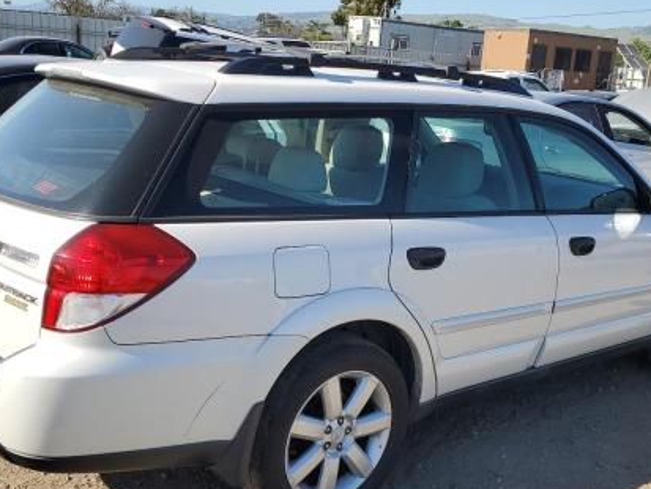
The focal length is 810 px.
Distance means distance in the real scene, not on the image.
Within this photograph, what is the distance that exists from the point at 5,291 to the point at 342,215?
118cm

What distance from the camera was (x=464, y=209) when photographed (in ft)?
11.2

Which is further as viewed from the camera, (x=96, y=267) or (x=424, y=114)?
(x=424, y=114)

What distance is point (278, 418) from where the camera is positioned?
2.83m

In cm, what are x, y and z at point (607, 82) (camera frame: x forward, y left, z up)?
(4693, -1645, 942)

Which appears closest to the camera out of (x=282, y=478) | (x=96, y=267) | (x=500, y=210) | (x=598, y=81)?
(x=96, y=267)

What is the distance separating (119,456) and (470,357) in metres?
1.58

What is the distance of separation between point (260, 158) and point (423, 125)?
0.76m

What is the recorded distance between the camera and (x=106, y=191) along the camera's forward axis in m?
2.60

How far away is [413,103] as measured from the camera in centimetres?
333

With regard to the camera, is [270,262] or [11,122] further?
[11,122]

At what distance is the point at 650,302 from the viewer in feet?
14.2

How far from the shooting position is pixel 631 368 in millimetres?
5041

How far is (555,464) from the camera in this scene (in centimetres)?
377

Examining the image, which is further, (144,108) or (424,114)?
(424,114)

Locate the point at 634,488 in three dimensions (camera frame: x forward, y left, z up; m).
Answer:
(3.61, -1.40, -1.10)

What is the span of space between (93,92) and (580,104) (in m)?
6.32

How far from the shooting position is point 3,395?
8.25 feet

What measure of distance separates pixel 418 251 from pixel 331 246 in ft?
1.39

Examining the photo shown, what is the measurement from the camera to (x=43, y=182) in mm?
2841

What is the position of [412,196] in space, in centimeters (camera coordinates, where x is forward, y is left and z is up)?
(325, -35, 19)

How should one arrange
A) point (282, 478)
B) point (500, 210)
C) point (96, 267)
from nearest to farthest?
point (96, 267)
point (282, 478)
point (500, 210)

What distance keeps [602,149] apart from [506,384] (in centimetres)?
135
